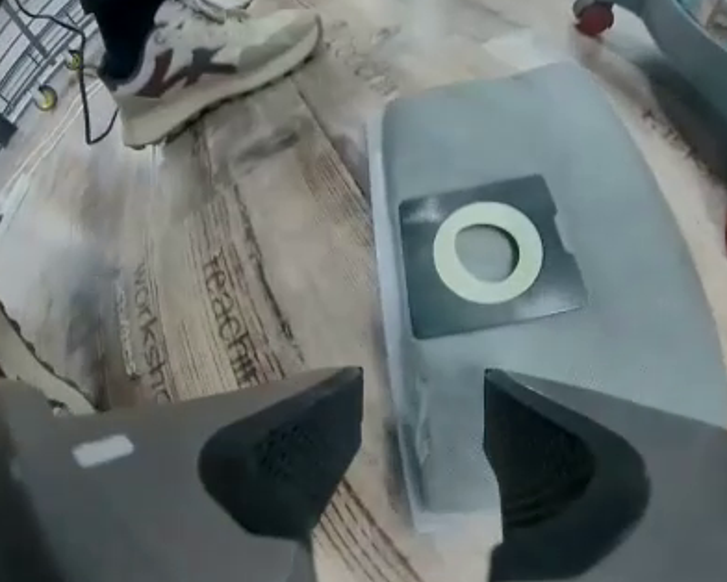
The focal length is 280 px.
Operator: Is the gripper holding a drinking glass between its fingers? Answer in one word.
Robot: No
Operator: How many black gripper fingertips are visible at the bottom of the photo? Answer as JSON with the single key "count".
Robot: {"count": 2}
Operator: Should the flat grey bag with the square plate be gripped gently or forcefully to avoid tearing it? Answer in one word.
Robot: Gently
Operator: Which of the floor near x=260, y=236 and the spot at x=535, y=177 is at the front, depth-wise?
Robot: The spot at x=535, y=177.
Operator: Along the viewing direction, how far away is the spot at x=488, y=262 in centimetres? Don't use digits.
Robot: Sixteen centimetres.
